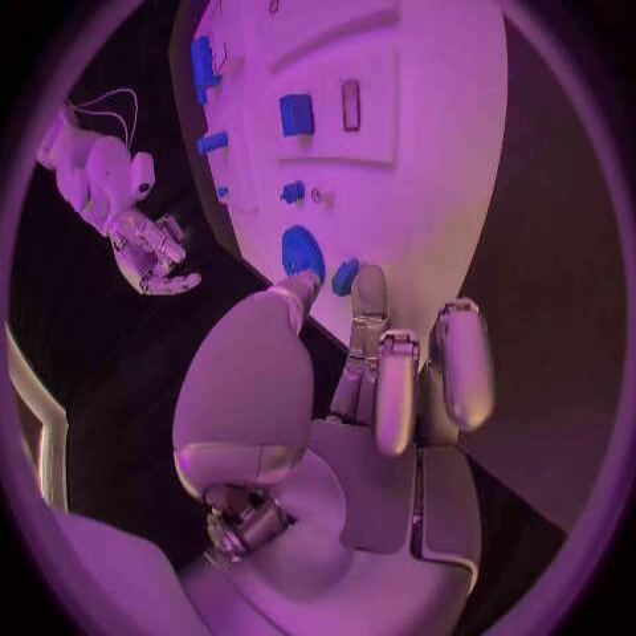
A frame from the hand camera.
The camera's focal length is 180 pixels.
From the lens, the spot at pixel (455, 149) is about 70 mm away.
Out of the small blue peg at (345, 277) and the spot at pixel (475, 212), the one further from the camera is the small blue peg at (345, 277).
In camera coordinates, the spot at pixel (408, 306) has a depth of 158 mm.
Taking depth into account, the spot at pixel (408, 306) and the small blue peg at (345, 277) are 64 mm apart.
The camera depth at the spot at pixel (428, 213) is 105 mm.
